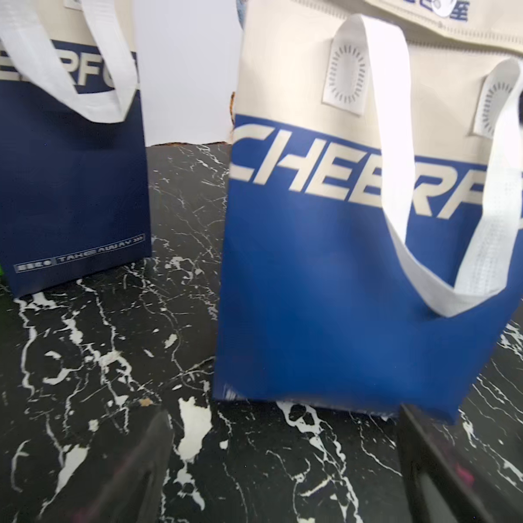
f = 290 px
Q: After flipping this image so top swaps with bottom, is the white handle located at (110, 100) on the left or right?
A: Left
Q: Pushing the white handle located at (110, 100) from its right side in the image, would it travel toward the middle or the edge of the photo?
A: The edge
